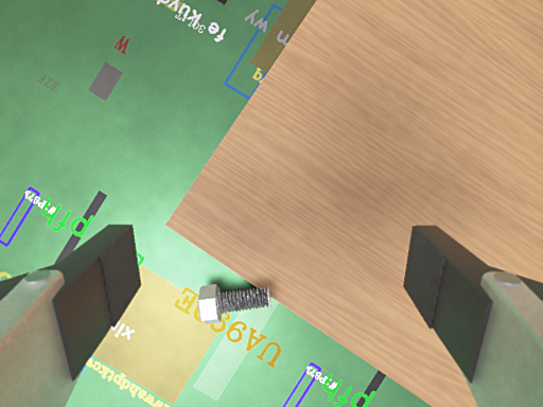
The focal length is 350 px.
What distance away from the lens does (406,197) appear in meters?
0.202

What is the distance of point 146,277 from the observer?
8.04 inches

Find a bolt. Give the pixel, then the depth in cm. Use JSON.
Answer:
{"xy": [229, 302], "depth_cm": 18.9}

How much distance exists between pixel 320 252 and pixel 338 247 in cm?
1.1

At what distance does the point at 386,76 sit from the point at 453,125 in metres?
0.048

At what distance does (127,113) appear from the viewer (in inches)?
7.99

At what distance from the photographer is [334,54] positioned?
20.1 centimetres

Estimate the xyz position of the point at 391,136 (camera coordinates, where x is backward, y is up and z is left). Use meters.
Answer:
(-0.201, 0.039, -0.069)

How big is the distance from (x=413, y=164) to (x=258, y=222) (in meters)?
0.095

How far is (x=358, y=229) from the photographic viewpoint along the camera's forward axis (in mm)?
202

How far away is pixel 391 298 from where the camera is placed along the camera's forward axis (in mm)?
203

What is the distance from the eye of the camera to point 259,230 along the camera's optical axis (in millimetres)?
203

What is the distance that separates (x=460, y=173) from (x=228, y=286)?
0.150 m

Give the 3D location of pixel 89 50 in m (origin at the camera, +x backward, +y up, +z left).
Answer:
(-0.203, 0.089, 0.106)

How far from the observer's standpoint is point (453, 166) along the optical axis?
20.1 cm
